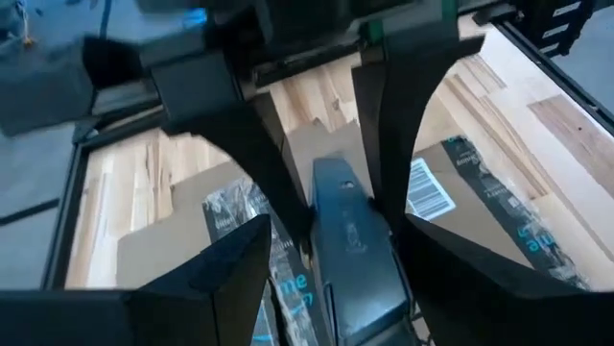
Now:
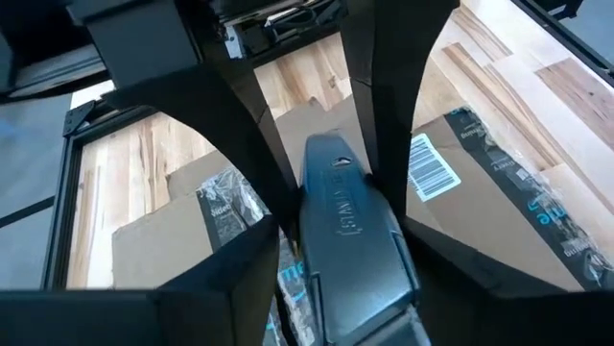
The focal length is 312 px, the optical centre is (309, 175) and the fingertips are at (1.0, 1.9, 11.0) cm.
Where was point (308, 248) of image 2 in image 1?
[318, 261]
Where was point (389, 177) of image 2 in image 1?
[391, 202]
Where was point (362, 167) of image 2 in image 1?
[365, 191]
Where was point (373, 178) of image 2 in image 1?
[376, 202]
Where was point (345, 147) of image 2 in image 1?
[350, 172]
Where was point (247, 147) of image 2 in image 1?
[268, 169]
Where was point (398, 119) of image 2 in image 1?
[401, 152]
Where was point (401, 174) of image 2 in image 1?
[401, 200]
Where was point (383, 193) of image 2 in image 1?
[384, 216]
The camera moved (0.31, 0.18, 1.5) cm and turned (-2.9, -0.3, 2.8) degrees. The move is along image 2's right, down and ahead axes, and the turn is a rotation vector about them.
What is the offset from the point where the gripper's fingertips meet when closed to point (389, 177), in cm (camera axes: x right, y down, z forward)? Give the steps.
In image 1: (391, 202)
Lens distortion: small
Without the rotation = (391, 202) rotated by (2.9, 0.3, -2.8) degrees = (393, 182)
Shift in y = 182 - 177 = 5 px, too small to triangulate
Estimated depth ~ 10.3 cm
Right of the camera = (x - centre x) * depth / focal length = (389 - 309) * 10.3 / 312 = 2.6 cm
Down from the camera = (y - centre y) * depth / focal length = (177 - 175) * 10.3 / 312 = 0.1 cm
From the fingertips = (right, down, depth) - fingertips = (2.6, 0.1, 10.3) - (1.0, 1.9, 11.0) = (1.6, -1.8, -0.7) cm
If I closed now, would that point be between the fingertips? no
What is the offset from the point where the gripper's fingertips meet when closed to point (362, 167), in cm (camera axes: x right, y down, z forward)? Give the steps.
In image 1: (365, 191)
Lens distortion: small
Without the rotation = (365, 191) rotated by (2.9, 0.3, -2.8) degrees = (367, 172)
Shift in x = 367 - 362 = 5 px, too small to triangulate
Estimated depth ~ 12.1 cm
Right of the camera = (x - centre x) * depth / focal length = (362 - 309) * 12.1 / 312 = 2.1 cm
Down from the camera = (y - centre y) * depth / focal length = (167 - 175) * 12.1 / 312 = -0.3 cm
From the fingertips = (right, down, depth) - fingertips = (2.1, -0.3, 12.1) - (1.0, 1.9, 11.0) = (1.1, -2.2, 1.1) cm
If I closed now, would that point be between the fingertips? no
